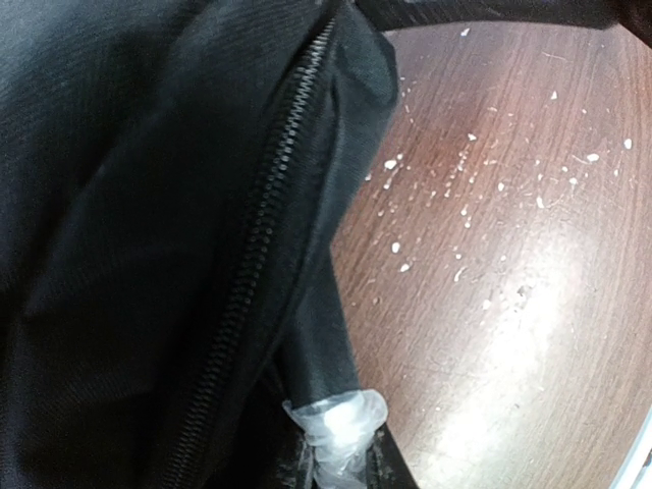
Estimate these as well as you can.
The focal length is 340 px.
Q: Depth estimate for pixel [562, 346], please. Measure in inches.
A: 5.2 inches from the camera.
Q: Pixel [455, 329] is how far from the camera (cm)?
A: Around 14.1 centimetres.
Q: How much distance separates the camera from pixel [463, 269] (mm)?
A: Depth: 145 millimetres.
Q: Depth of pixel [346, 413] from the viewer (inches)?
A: Around 2.9 inches.
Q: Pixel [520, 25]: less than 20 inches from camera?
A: Yes.
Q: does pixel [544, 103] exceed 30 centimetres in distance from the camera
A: No.
